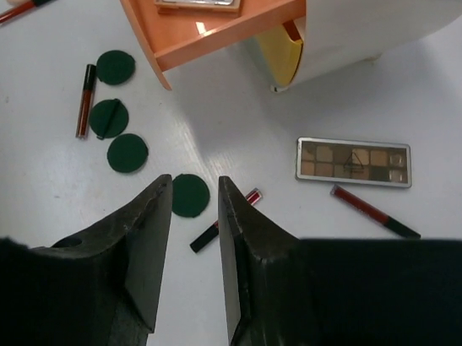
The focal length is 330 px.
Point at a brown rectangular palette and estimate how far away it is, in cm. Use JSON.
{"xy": [374, 164], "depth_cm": 38.9}
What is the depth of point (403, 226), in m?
0.36
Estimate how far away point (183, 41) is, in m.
0.26
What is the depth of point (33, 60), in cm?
47.8
